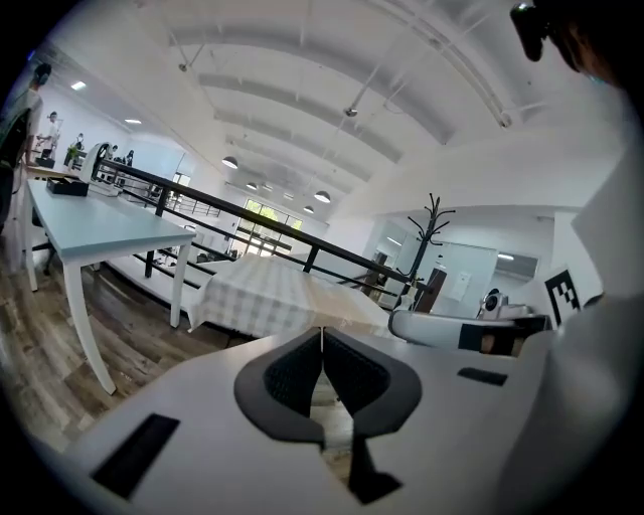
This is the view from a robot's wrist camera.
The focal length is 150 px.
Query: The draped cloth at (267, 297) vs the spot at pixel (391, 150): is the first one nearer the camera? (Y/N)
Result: Y.
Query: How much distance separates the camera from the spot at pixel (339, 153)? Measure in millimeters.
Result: Roughly 3751 mm from the viewpoint.
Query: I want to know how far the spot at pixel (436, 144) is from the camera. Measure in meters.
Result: Estimated at 2.089 m.
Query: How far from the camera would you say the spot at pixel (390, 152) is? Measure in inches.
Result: 119.2 in.
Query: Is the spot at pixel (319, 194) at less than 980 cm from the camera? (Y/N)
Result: Y.
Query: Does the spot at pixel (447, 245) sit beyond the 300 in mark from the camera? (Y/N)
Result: N.
